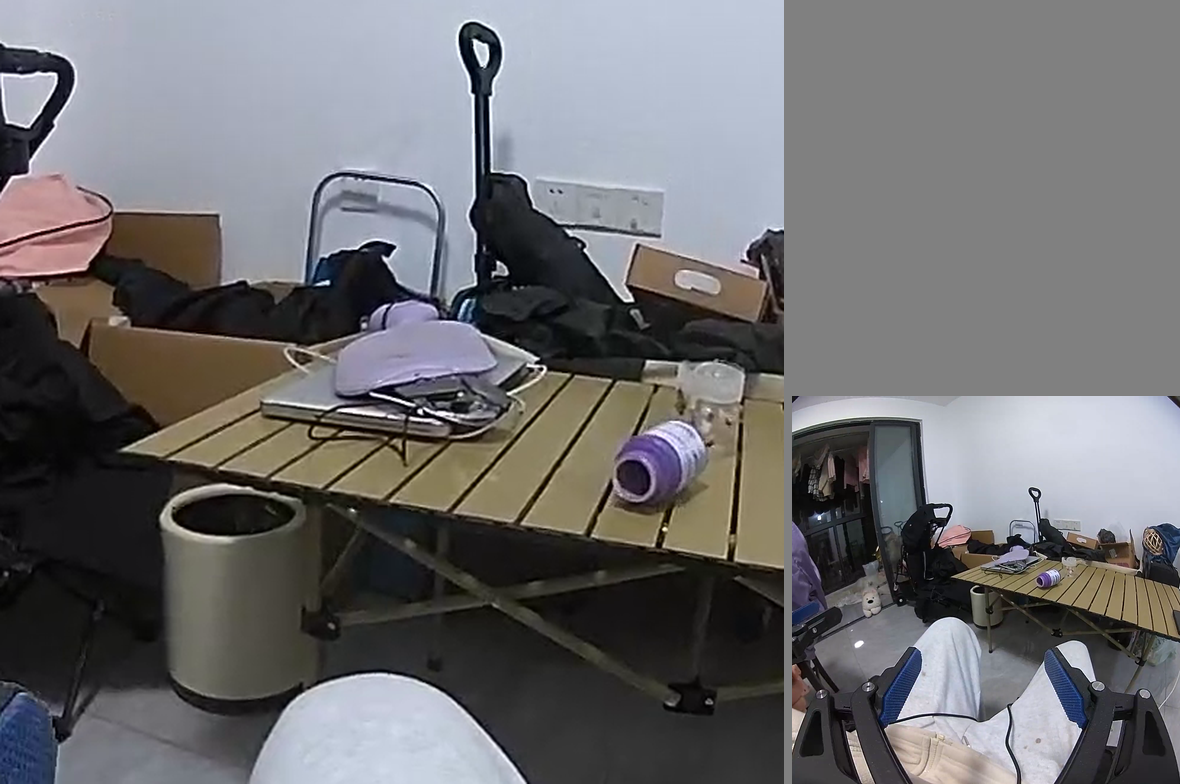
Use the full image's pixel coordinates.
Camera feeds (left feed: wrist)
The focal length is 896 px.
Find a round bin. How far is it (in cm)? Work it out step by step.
Position in the image: (240, 575)
Opposite edges: (163, 599), (319, 593)
Size in pixels = √((319 - 163)² + (599 - 593)²) = 156 px
Actual size ≈ 22.1 cm
Distance = focal length × actual size / size in pixels = 896 × 22.1 / 156 = 126.9 cm
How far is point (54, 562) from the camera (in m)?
1.150
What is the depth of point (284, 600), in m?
1.201
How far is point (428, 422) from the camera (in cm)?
89.7
